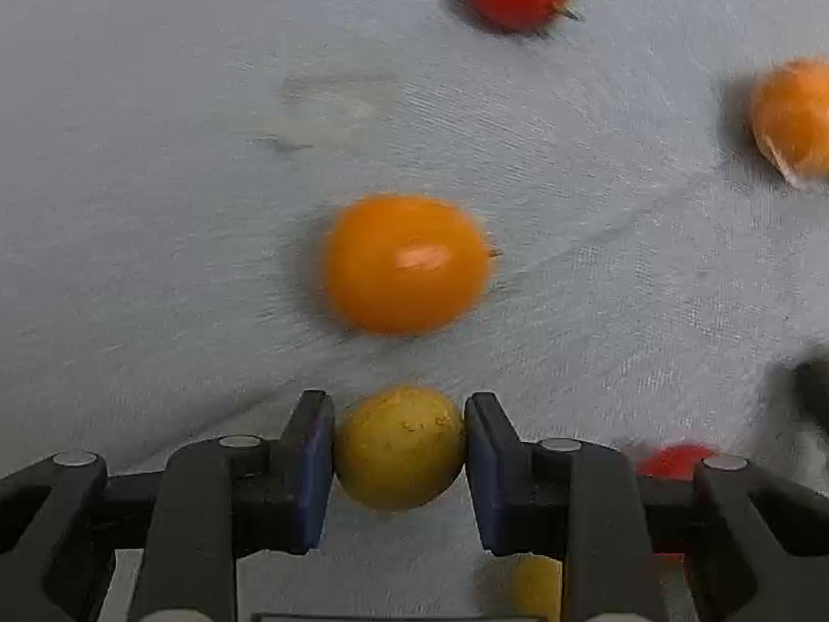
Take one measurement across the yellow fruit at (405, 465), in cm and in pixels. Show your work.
Actual size: about 2.2 cm
Edges: (381, 393), (419, 506)
Size in pixels = sqrt((419 - 381)^2 + (506 - 393)^2) = 119 px
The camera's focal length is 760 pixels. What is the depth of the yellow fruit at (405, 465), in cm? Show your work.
Depth = focal length * actual size / size in pixels = 760 * 2.2 / 119 = 14.1 cm
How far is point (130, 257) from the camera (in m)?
0.189
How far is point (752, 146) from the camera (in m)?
0.227
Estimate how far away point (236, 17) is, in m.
0.220
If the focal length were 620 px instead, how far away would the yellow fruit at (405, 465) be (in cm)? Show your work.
Depth = focal length * actual size / size in pixels = 620 * 2.2 / 119 = 11.5 cm
